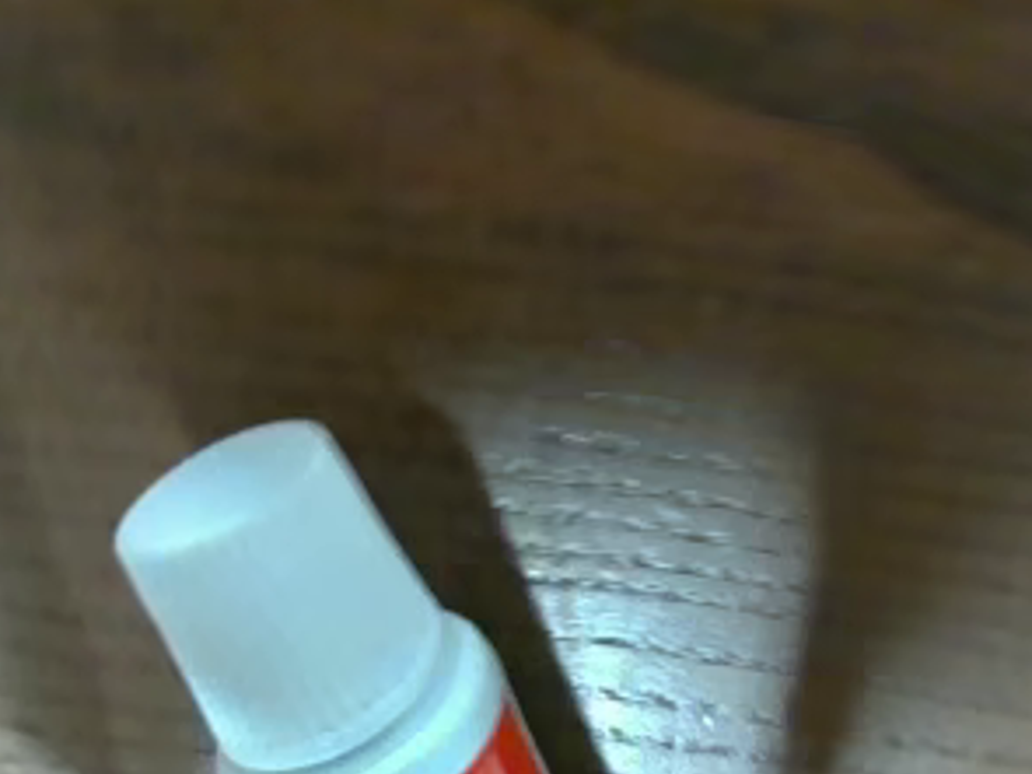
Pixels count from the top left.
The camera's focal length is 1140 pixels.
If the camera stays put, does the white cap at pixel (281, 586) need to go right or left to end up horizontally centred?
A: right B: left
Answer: A
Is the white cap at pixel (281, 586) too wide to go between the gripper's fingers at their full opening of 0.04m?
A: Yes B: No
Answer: B
